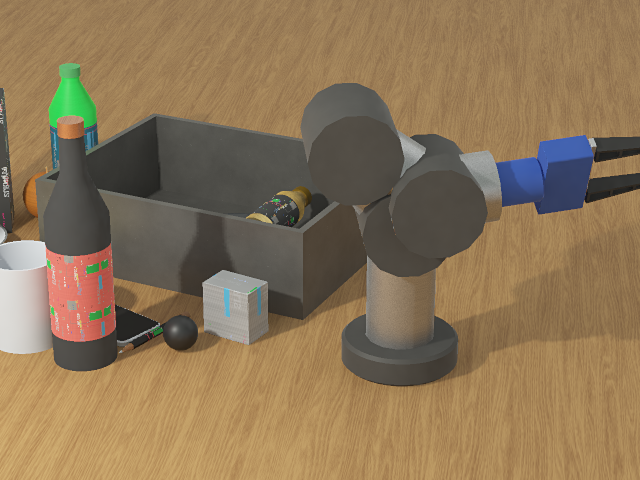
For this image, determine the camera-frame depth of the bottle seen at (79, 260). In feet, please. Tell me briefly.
Approximately 6 feet.
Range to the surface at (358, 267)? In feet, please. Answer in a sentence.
I'd estimate 7 feet.
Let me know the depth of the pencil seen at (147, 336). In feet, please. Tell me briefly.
Depth: 6 feet.
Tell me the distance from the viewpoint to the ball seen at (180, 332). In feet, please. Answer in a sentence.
That's 6 feet.
